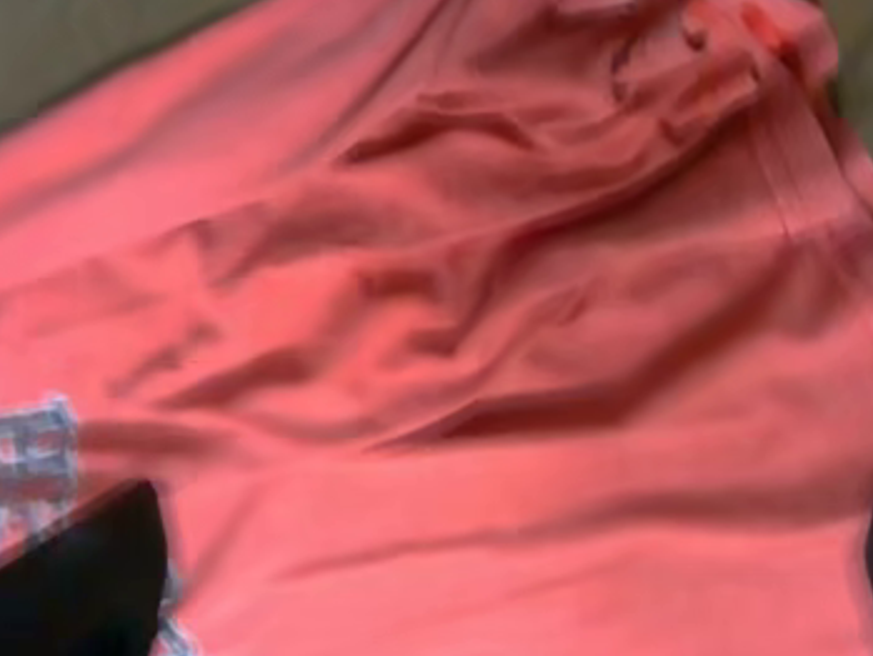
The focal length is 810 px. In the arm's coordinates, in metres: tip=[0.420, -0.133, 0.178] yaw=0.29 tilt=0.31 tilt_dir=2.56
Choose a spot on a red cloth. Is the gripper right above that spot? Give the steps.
Red cloth: at (436, 274)
Going straight down, the gripper lands at: (623, 244)
Error right in the image: about -0.066 m
Error up in the image: about -0.014 m
Image right, in the arm's axes = (cos(yaw), sin(yaw)) = (cos(0.29), sin(0.29)) = (0.958, 0.286)
Image up, in the arm's axes = (-sin(yaw), cos(yaw)) = (-0.286, 0.958)
Move = error right * image right + error up * image up = -0.066 * (0.958, 0.286) + (-0.014) * (-0.286, 0.958) = (-0.059, -0.032) m
Goal = tip + move = (0.420, -0.133) + (-0.059, -0.032) = (0.361, -0.165) m
Length of the move = sqrt((-0.059)^2 + (-0.032)^2) = 0.067 m
Lined up (within 0.02 m)? 0.067 >= 0.02, so no
